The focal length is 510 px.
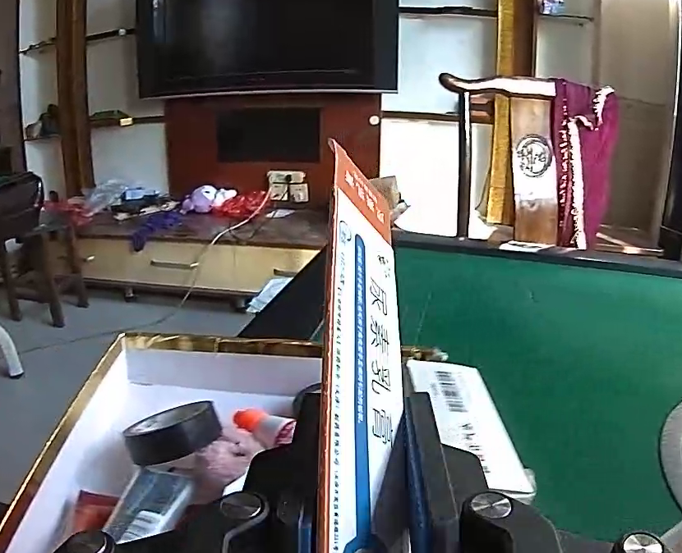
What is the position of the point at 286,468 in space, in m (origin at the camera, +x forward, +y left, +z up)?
(0.087, 0.010, -0.035)

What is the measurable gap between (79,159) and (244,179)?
2.998ft

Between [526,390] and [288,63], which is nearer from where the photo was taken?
[526,390]

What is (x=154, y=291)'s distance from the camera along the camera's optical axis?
6.908ft

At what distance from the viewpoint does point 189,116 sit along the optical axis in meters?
2.200

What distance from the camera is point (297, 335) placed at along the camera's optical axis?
1.390ft

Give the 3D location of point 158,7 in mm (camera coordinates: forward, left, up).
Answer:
(1937, 833, 1214)

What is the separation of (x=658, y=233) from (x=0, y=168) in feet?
10.835

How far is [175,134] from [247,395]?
219.3 cm

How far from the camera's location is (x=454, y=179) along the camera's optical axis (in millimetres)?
2100

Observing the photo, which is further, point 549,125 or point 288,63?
point 288,63

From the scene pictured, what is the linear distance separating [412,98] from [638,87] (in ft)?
3.184

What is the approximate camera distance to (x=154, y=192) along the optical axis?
2.379 metres

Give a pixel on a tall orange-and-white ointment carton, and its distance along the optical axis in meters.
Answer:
(362, 385), 0.100 meters

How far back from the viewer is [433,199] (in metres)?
2.144

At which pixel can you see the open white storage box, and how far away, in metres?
[95, 409], 0.255 metres

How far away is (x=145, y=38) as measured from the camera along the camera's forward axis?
2004 millimetres

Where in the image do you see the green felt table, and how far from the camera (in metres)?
[605,352], 0.394 metres

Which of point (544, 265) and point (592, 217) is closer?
point (544, 265)

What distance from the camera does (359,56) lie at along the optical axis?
188.1 centimetres
